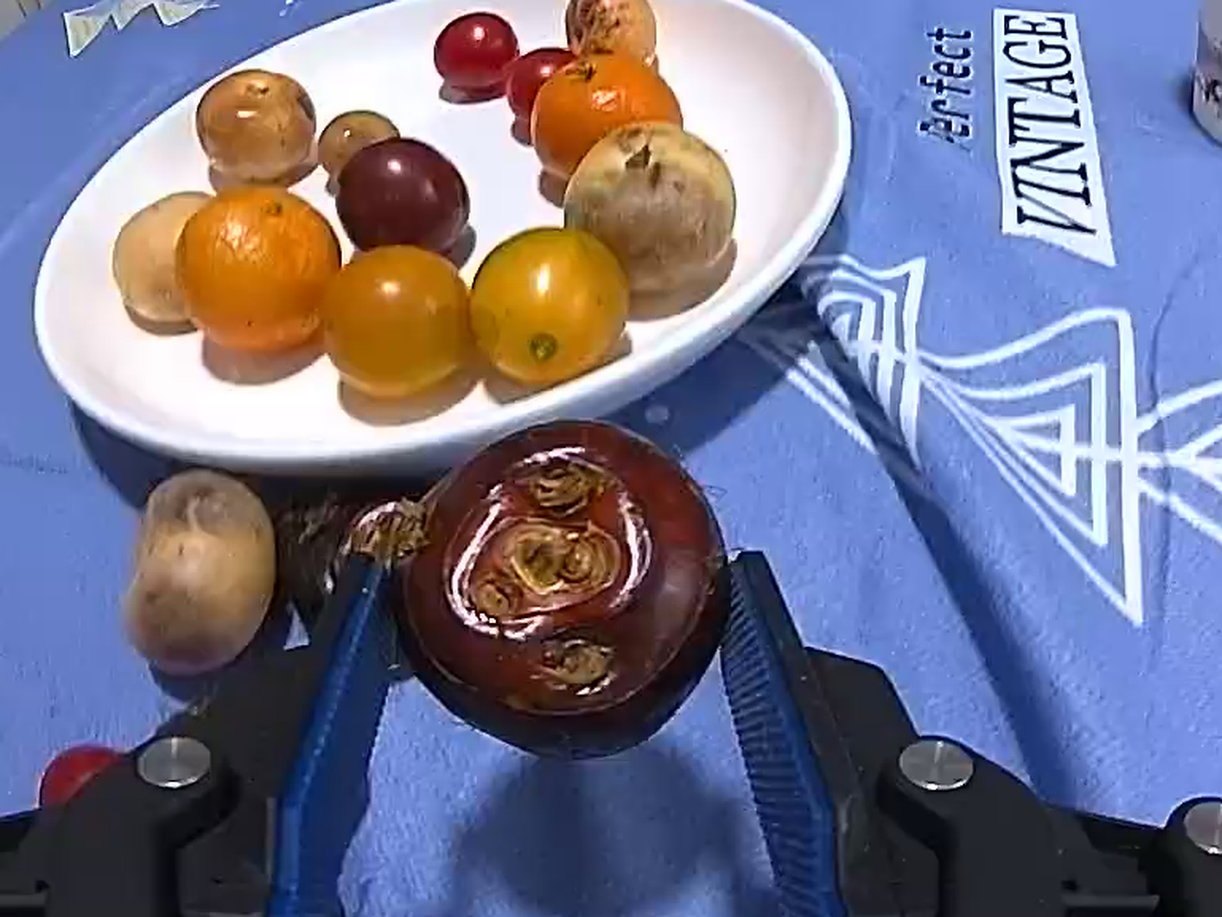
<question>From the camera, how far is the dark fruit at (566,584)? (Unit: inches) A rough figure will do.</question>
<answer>4</answer>
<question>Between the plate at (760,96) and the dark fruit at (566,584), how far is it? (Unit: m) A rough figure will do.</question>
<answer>0.23</answer>
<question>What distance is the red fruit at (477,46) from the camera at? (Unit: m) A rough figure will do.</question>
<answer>0.35</answer>
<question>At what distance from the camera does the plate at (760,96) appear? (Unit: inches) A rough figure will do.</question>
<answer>12</answer>
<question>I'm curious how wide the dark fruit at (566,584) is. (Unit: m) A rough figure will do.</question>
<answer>0.04</answer>
